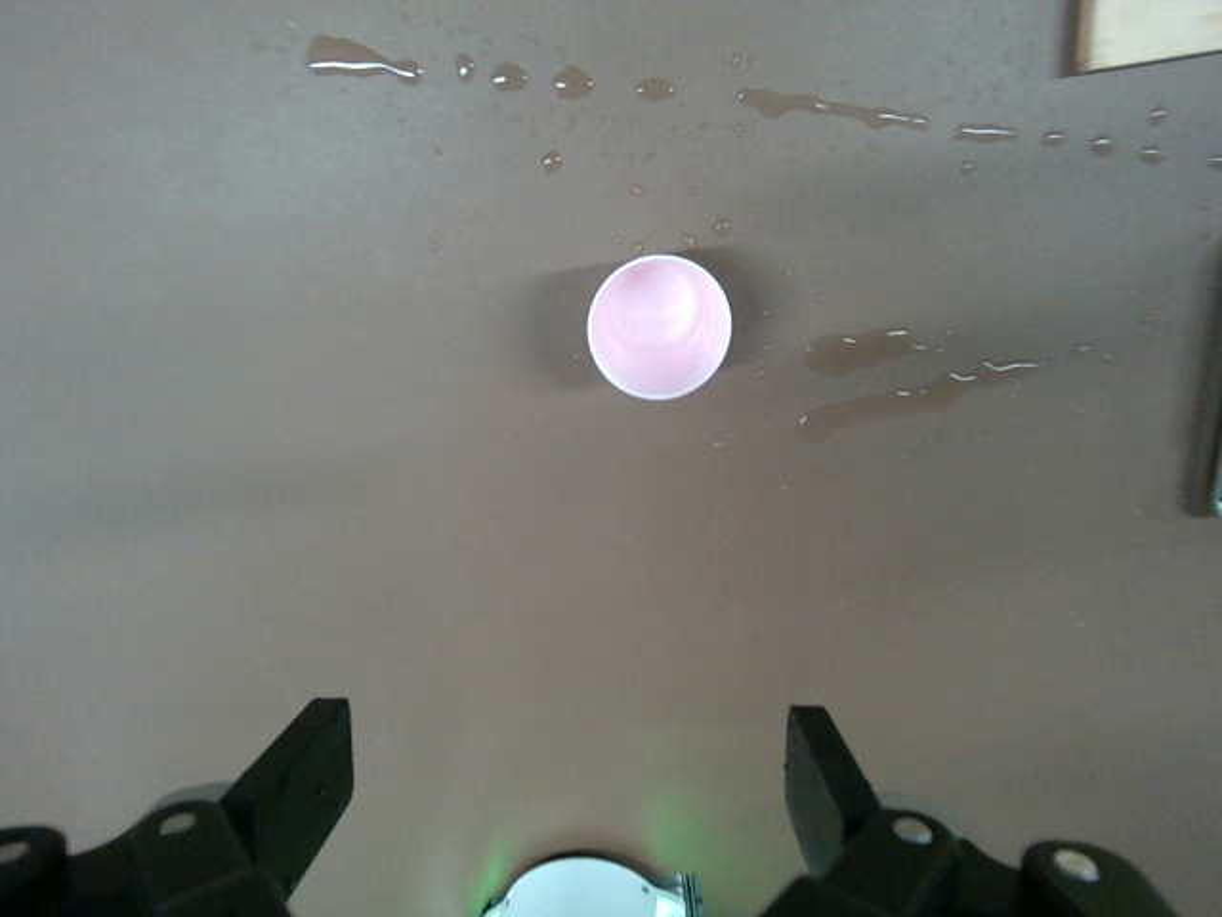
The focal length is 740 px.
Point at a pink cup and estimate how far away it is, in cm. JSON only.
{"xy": [659, 325], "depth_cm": 45.3}
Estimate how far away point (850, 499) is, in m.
0.524
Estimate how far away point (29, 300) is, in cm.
46.7
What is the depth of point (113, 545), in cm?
53.5
